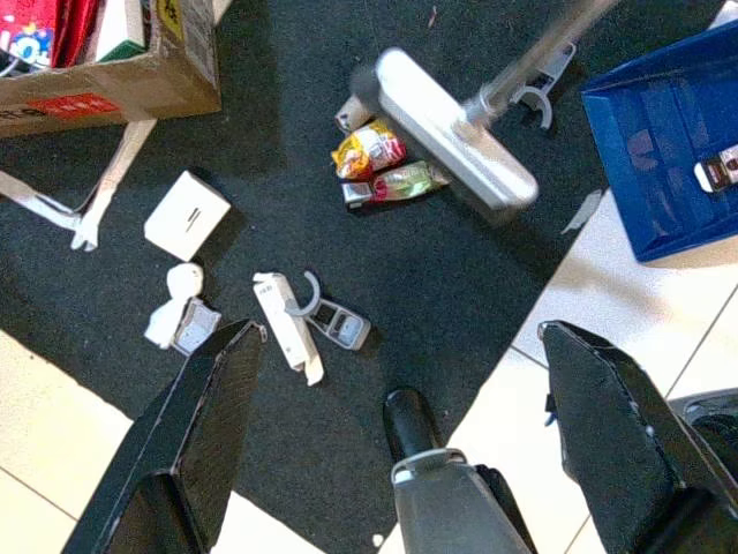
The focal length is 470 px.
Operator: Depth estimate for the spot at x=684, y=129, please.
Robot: Approximately 64.6 cm
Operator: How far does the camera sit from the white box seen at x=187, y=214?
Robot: Approximately 62.7 cm
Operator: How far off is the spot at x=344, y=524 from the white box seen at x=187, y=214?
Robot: Approximately 49.6 cm
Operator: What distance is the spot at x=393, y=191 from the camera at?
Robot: Approximately 65.2 cm
